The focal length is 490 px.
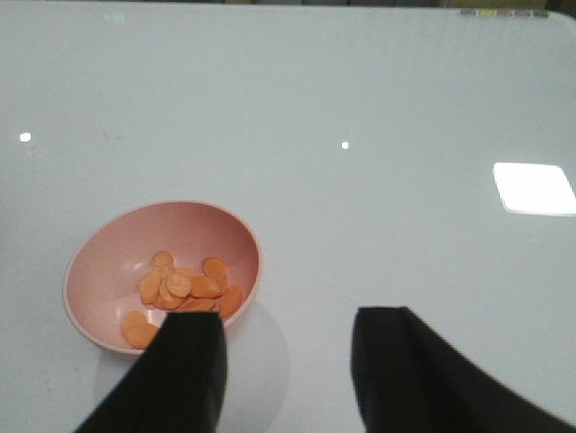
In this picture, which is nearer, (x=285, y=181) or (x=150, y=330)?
(x=150, y=330)

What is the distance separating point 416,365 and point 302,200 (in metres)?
0.378

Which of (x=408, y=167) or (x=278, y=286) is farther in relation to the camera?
(x=408, y=167)

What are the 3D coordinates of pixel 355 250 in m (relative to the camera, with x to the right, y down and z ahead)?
(0.058, 0.029, 0.420)

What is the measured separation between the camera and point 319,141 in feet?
1.751

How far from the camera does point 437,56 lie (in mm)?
673

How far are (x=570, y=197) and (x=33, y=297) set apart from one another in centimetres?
48.4

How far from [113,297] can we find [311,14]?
0.596 metres

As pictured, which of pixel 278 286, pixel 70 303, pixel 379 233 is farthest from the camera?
pixel 379 233

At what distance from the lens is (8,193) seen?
0.474m

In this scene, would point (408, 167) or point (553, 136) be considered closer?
point (408, 167)

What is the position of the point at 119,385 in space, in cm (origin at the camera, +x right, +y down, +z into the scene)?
(-2.9, 2.9, 8.4)

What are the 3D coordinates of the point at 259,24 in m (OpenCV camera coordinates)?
(-0.045, -0.300, 0.758)

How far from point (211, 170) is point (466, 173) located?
258 millimetres

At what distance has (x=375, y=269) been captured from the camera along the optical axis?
40.5cm

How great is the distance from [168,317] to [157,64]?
2.033 feet

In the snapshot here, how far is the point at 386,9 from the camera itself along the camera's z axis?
2.598 feet

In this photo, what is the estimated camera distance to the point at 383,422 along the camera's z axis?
91 millimetres

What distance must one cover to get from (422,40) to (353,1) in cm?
56.3

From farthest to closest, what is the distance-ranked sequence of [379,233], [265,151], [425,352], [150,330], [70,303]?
[265,151]
[379,233]
[150,330]
[70,303]
[425,352]

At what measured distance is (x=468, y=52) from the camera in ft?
2.229

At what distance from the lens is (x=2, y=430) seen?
1.022 feet

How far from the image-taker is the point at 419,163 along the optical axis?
507mm
